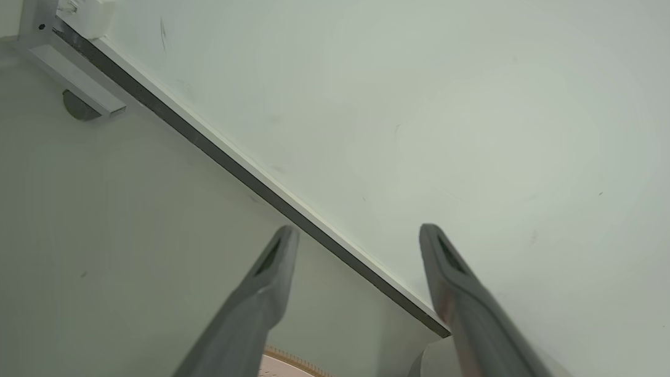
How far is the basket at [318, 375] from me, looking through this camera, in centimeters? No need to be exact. 44 cm
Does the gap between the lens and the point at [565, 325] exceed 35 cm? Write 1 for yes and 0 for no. 1
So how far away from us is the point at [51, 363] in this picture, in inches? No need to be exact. 15 in
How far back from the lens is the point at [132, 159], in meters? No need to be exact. 0.62 m
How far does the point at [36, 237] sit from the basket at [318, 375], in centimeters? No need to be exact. 47 cm
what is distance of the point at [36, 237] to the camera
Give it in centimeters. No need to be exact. 44 cm
